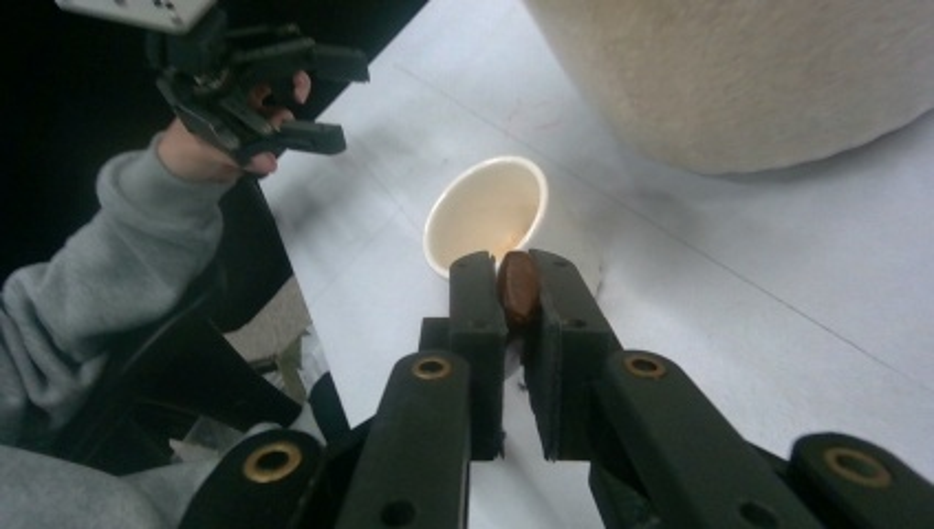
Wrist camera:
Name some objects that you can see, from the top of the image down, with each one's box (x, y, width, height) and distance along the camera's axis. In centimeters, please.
1. large beige pot: [526, 0, 408, 174]; 16.4 cm
2. white cup: [423, 156, 178, 137]; 24.0 cm

